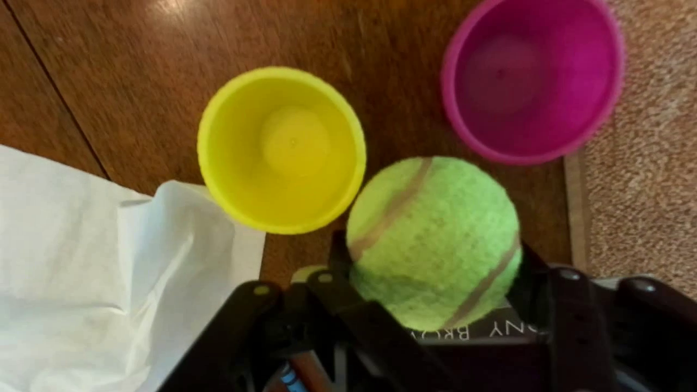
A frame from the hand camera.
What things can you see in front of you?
I can see two cups, a ball, some crumpled white material, a partly hidden item with printed lettering, and my black gripper, with a brown wooden surface and a tan textured area beneath.
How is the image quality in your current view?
Fairly well lit but slightly soft.
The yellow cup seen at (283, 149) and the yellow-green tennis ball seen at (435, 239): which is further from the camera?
The yellow cup.
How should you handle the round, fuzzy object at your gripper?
Hold it around its sides with a firm, even grip so it doesn't roll or slip away.
